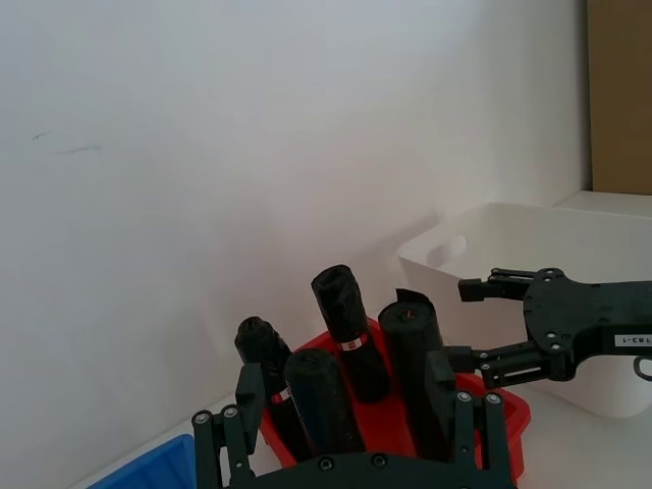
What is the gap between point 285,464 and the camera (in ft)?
1.082

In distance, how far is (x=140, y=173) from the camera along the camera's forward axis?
1.460 ft

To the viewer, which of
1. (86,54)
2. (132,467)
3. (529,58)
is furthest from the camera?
(529,58)

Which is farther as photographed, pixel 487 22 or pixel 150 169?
pixel 487 22

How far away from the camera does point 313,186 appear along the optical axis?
0.548 meters

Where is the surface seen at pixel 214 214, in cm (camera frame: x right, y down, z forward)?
(-13.9, -3.0, 49.2)

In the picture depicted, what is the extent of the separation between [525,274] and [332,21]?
1.323 feet

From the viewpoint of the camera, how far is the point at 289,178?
0.530 metres

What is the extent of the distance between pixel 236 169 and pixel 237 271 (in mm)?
130

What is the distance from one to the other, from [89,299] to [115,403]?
0.134 meters

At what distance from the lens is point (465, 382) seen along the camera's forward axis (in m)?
0.359

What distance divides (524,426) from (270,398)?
21.3 cm

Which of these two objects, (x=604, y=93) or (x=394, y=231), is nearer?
(x=394, y=231)

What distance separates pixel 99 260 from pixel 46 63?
20.3 centimetres

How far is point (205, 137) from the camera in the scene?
471 millimetres

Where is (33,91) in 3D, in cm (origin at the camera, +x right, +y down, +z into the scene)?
(-28.7, -14.4, 38.7)

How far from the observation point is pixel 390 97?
22.88 inches

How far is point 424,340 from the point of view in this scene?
0.295m

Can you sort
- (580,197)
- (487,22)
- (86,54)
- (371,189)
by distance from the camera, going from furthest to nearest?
1. (580,197)
2. (487,22)
3. (371,189)
4. (86,54)

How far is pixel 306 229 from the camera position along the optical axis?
0.555m

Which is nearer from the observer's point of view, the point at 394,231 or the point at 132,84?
the point at 132,84

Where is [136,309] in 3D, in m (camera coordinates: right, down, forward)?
(-0.224, 0.082, 0.466)

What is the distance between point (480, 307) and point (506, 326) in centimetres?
3.3
